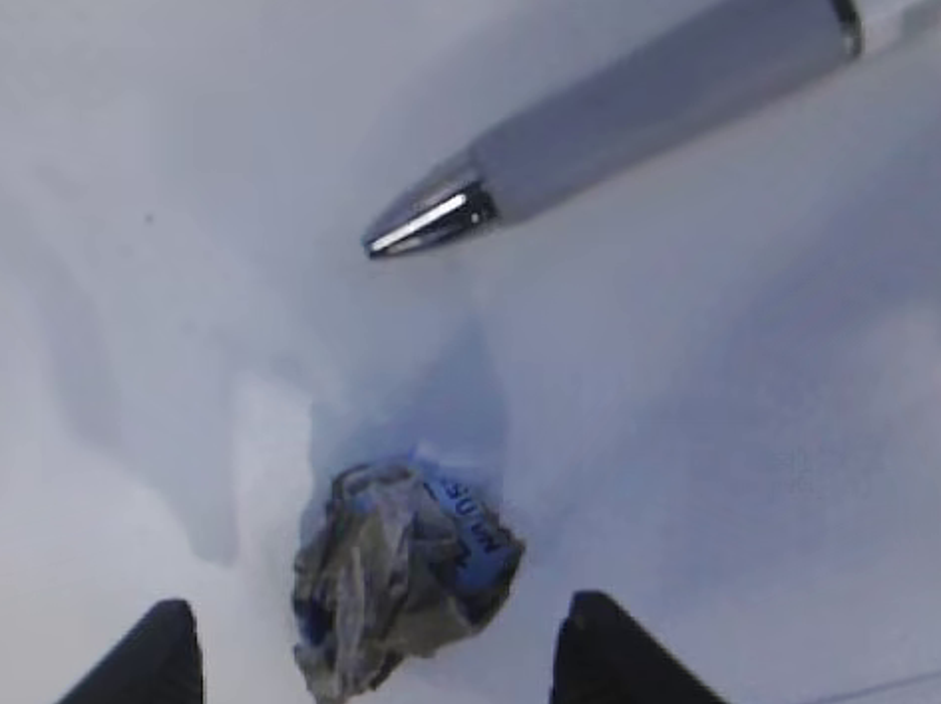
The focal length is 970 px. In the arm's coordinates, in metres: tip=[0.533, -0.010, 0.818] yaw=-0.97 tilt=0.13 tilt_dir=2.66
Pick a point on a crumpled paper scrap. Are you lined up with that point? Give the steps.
Crumpled paper scrap: at (396, 579)
Going straight down, the gripper lands at: (374, 597)
Gap right in the image ≈ 0.003 m
Gap up in the image ≈ 0.002 m
Image right, in the arm's axes = (cos(yaw), sin(yaw)) = (cos(-0.97), sin(-0.97)) = (0.565, -0.825)
Image up, in the arm's axes = (-sin(yaw), cos(yaw)) = (0.825, 0.565)
Move = gap right * image right + gap up * image up = 0.003 * (0.565, -0.825) + 0.002 * (0.825, 0.565) = (0.003, -0.001) m
New position = tip + move = (0.533, -0.010) + (0.003, -0.001) = (0.536, -0.011) m
Length of the move = sqrt(0.003^2 + (-0.001)^2) = 0.003 m
Lined up (within 0.02 m)? 0.003 < 0.02, so yes
